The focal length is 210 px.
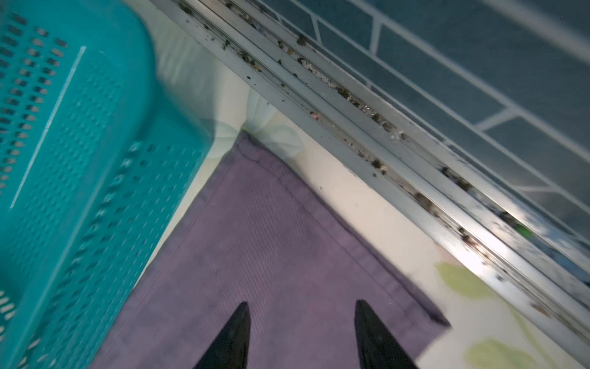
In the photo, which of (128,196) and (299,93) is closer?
(128,196)

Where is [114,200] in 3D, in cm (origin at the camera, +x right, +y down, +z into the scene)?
(-10.9, 0.7, 12.4)

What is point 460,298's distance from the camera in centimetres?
15.8

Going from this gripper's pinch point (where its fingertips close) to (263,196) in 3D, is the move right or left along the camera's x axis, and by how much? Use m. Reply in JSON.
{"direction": "left", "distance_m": 0.031}

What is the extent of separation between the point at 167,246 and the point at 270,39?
0.234 metres

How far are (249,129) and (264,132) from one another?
0.016 m

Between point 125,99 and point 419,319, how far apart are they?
23.1cm

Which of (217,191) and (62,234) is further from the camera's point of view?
(217,191)

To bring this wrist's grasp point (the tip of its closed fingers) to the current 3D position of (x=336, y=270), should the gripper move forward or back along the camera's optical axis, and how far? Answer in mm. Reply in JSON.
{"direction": "forward", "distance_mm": 82}

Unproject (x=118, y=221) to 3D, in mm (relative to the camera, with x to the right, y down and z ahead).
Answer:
(-122, 21, 142)

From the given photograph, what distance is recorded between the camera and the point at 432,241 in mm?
163

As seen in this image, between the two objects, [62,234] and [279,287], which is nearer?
[62,234]

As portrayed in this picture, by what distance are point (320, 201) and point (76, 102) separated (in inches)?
11.68

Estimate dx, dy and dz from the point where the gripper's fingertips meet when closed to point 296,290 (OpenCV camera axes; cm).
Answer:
(0.1, 3.3, 8.8)

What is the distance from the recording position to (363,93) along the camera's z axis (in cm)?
21.8

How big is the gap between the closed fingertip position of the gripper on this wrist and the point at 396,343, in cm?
4.3

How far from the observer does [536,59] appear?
0.086 meters

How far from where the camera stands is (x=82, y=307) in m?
0.165

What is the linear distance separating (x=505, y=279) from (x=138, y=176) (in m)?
0.281

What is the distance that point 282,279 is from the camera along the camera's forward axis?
18.6 cm

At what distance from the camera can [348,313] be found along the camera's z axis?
0.174 m

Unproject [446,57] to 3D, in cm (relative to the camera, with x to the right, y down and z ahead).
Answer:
(8.7, -7.0, 11.9)

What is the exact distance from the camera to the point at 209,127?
20.7cm

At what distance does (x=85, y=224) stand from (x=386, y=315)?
21.1 centimetres

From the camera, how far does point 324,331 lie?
17.7 centimetres
